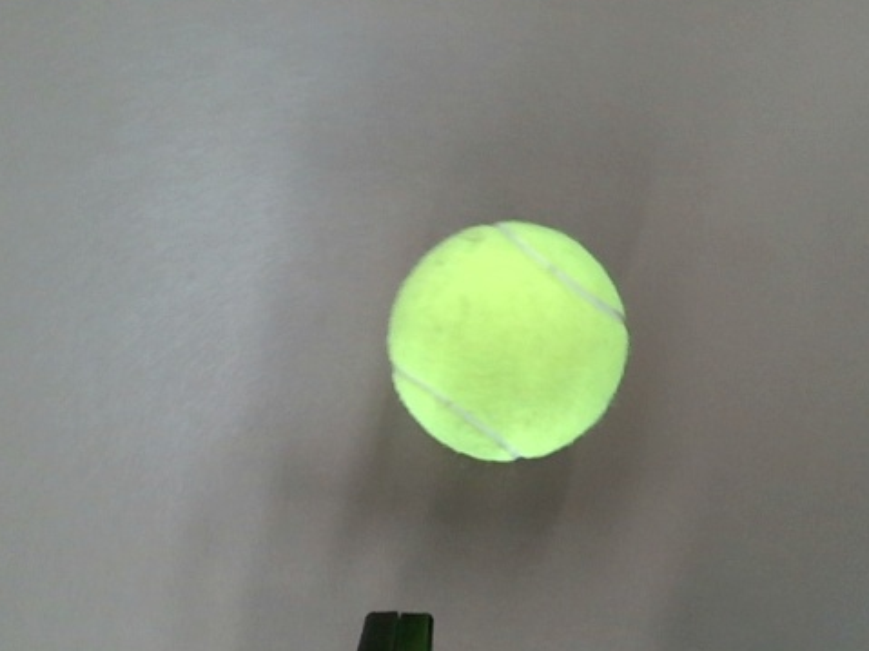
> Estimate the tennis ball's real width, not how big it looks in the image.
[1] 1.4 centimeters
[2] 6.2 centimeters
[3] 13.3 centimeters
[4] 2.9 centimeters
2
